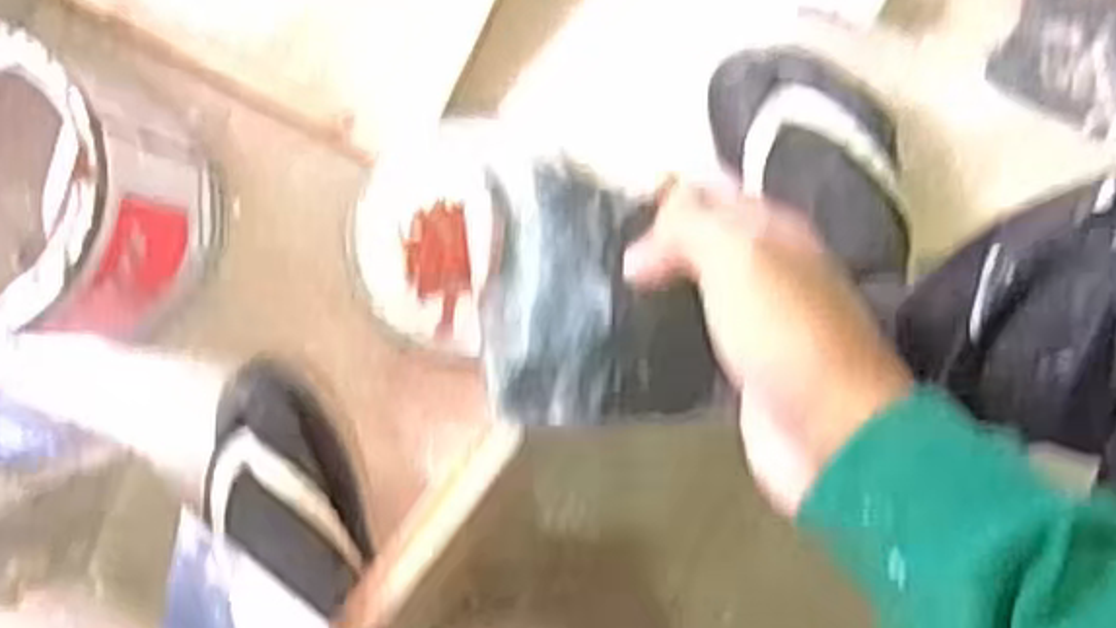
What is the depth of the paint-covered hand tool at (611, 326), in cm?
47.2
